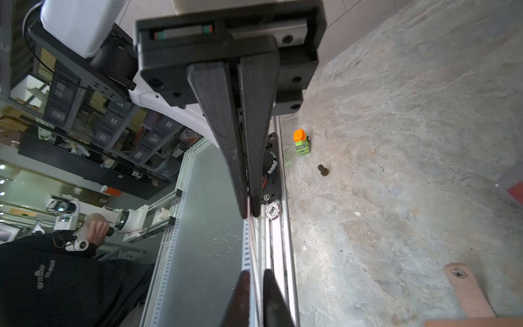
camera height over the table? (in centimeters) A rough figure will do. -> 34 cm
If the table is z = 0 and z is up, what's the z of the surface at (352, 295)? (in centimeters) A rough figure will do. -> 0 cm
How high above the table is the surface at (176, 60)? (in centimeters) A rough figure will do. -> 33 cm
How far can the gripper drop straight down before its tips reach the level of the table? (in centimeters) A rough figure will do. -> 26 cm
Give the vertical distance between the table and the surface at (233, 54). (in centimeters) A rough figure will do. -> 32 cm
